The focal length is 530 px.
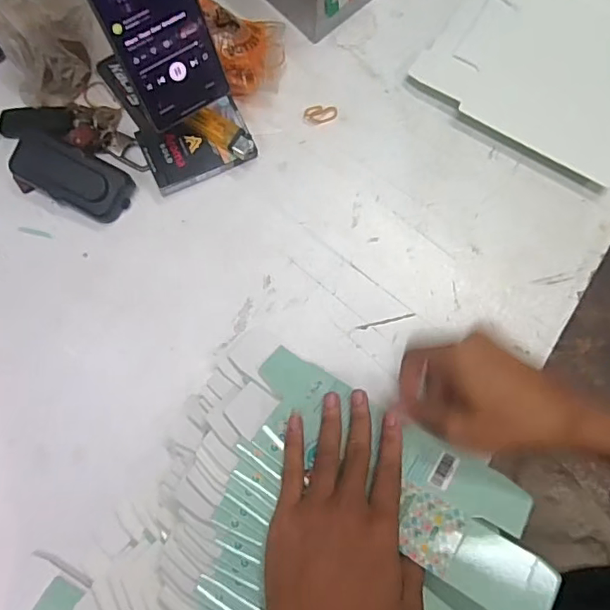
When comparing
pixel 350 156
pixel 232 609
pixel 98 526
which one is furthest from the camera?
pixel 350 156

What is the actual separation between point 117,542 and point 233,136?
346 mm

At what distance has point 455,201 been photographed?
0.487 meters

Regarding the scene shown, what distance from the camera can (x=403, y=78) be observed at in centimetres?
51.9

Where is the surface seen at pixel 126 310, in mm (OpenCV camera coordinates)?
(-157, 4, 455)

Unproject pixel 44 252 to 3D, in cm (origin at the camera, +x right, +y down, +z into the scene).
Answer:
(-23.5, -4.8, 46.2)

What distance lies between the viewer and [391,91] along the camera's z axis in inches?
20.25

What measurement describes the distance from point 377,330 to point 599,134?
0.953ft

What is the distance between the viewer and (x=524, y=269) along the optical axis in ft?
1.562

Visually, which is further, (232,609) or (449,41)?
(449,41)

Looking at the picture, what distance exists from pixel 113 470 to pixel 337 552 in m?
0.192

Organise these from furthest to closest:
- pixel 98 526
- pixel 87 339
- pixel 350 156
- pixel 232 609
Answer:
pixel 350 156 > pixel 87 339 > pixel 98 526 > pixel 232 609

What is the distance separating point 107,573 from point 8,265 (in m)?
0.272

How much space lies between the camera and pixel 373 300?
46.4 cm

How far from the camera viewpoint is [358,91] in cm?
51.3

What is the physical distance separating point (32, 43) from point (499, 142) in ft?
1.376

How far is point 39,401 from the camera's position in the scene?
44.2 centimetres

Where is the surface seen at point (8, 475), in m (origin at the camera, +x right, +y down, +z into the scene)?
(-0.243, 0.139, 0.427)

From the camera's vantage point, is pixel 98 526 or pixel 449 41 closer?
pixel 98 526

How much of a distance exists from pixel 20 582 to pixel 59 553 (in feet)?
0.109

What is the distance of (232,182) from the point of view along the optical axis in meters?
0.486

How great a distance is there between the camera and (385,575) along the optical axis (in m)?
0.332
